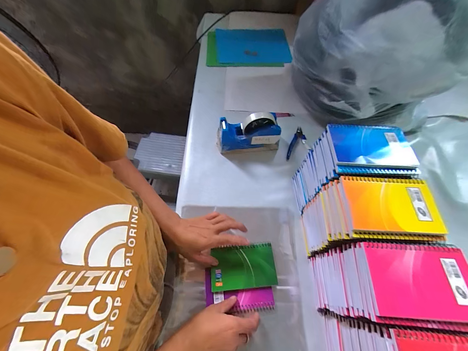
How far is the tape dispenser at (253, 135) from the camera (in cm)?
51.9
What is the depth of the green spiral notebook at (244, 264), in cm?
40.7
